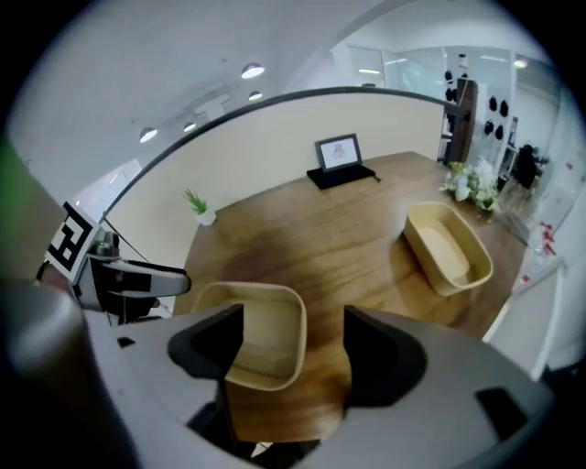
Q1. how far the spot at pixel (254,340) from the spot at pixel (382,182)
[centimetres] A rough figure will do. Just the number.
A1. 48

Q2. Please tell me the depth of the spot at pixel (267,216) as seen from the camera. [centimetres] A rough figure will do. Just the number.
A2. 37

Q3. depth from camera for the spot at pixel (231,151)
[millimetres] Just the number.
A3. 379

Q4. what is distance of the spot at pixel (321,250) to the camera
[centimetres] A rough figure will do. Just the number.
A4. 25

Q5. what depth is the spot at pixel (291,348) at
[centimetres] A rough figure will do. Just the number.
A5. 15

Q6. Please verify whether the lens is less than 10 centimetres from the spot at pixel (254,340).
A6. No.

